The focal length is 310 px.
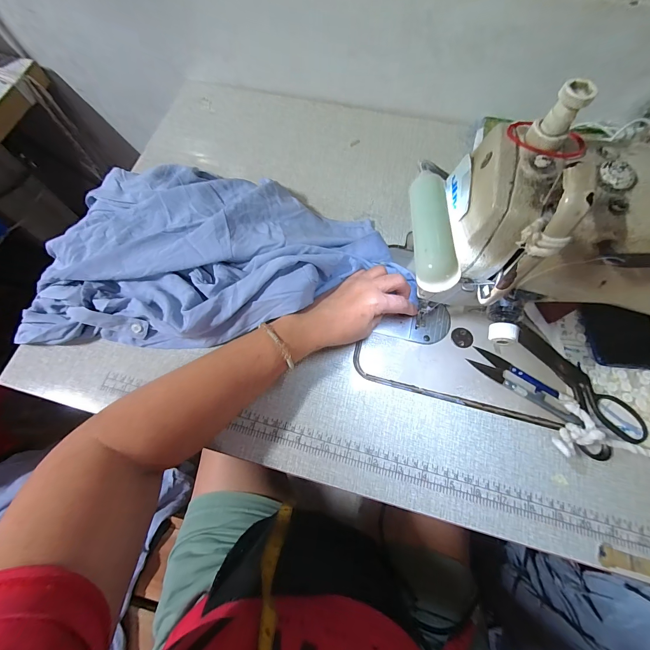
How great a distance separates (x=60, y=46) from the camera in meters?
0.53

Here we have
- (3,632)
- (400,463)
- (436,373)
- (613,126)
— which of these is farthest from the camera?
(613,126)

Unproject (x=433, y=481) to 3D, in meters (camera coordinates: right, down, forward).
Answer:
(0.107, 0.155, 0.314)

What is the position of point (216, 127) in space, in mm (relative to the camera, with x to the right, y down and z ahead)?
(-177, -320, 496)

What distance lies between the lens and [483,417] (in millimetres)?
336

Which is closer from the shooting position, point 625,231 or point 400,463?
point 625,231

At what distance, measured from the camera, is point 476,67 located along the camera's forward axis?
0.43 metres

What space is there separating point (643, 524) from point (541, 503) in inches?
3.64

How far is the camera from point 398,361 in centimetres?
35.8

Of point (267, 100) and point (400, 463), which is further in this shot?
point (267, 100)

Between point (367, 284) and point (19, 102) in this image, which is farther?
point (19, 102)

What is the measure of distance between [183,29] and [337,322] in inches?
21.13

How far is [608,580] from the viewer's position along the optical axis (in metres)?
0.44

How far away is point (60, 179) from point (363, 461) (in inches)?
38.74

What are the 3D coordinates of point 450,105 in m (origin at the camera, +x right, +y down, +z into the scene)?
(0.186, -0.329, 0.472)

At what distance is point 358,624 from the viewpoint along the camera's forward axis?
0.988 feet

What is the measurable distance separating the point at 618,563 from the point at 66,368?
58.8cm

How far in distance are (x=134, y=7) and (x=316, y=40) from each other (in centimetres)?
28.1

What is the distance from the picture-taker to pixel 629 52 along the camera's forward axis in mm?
374

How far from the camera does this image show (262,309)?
34.1cm

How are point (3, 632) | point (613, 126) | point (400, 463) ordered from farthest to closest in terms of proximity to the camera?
point (613, 126) → point (400, 463) → point (3, 632)

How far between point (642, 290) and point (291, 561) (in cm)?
44.1

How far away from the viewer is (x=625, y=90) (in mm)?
409
